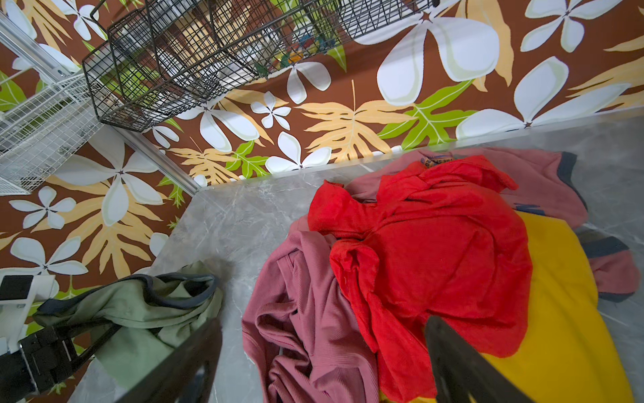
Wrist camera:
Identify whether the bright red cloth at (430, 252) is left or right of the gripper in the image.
Right for the bright red cloth at (430, 252).
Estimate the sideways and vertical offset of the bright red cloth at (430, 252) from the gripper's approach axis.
Go 12.5cm to the right and 7.5cm down.
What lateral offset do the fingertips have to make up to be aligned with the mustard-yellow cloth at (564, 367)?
That's 23.0cm to the right.
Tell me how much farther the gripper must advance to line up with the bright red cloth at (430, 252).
Approx. 13.9cm.
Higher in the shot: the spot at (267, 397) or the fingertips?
In the shot, the fingertips appear higher than the spot at (267, 397).
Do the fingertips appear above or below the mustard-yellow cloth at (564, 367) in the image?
The fingertips appear above the mustard-yellow cloth at (564, 367) in the image.
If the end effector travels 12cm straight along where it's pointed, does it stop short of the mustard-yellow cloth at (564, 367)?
no
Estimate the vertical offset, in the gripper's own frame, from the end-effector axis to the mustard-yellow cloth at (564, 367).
It's 13.9cm down.
